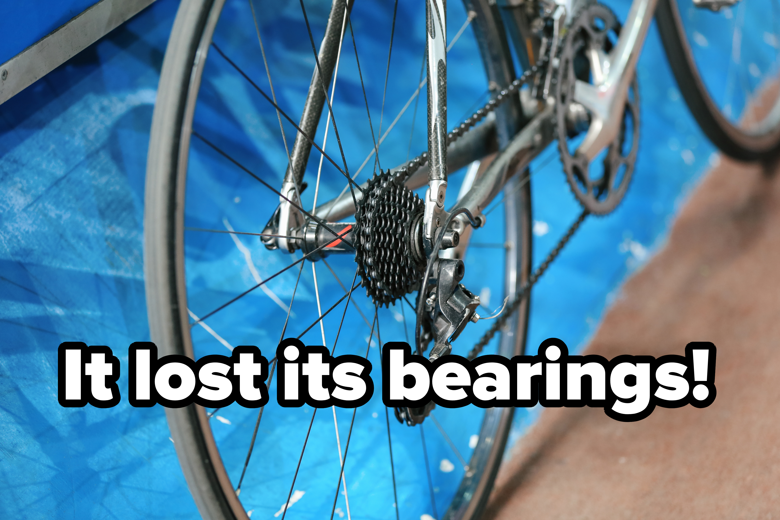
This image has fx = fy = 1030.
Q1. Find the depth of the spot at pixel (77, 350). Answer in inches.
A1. Approx. 37.1 in

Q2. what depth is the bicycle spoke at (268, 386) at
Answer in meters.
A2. Approx. 0.939 m

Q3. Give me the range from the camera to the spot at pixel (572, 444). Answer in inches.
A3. Approx. 50.6 in

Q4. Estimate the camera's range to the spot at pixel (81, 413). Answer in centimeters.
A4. Approx. 94.9 cm

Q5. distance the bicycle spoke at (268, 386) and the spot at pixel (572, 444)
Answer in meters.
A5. Approx. 0.499 m

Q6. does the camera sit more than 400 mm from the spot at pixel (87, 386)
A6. Yes

